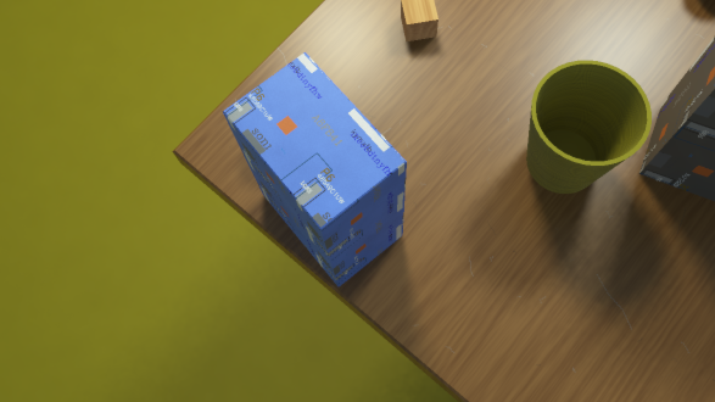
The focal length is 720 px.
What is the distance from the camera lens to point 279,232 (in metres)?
0.563

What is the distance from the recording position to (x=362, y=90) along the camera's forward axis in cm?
60.0

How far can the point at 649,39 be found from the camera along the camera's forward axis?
60.4 cm

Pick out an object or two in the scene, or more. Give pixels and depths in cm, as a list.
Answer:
- cup (584, 124): 56.1 cm
- block (419, 17): 59.0 cm

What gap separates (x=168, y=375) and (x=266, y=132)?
844mm

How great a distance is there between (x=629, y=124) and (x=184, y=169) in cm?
91.8

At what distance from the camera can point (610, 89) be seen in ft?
1.687

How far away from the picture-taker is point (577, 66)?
50.3cm

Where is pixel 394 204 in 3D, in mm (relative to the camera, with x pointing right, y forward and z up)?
(24, 467, -2)

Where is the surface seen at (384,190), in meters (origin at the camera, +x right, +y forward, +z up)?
(0.016, 0.429, 0.006)

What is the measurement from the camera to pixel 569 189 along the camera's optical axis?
54.7 centimetres

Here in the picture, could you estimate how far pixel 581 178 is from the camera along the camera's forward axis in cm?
51.1

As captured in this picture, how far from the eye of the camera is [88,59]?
1365 mm
